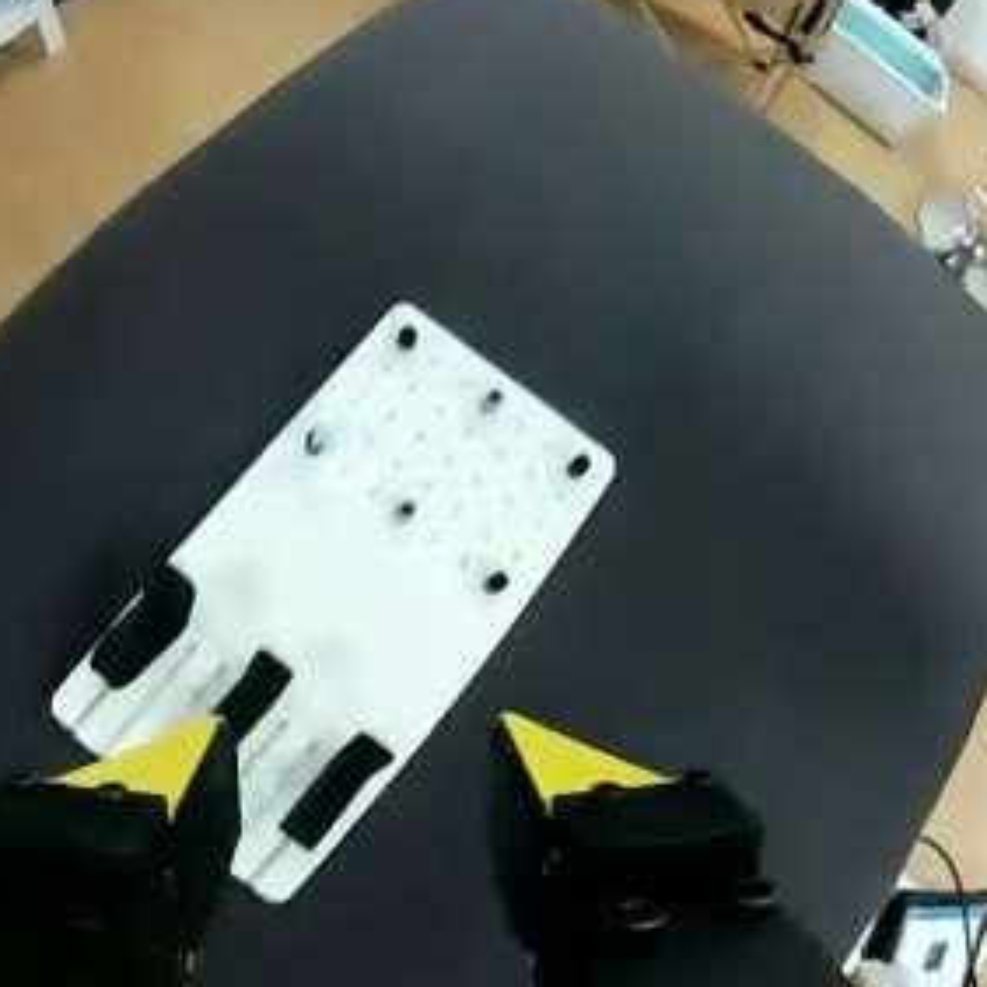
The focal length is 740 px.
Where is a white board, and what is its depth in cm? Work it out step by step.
Location: (386, 537)
Opposite edges: (224, 494), (457, 695)
Span in pixels = √((457 − 224)² + (695 − 494)²) = 308 px
Actual span ≈ 16.0 cm
Distance from the camera = focal length × actual span ÷ span in pixels = 740 × 16.0 ÷ 308 = 38.4 cm
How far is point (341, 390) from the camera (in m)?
0.41
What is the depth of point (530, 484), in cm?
39.9
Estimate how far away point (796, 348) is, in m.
0.45
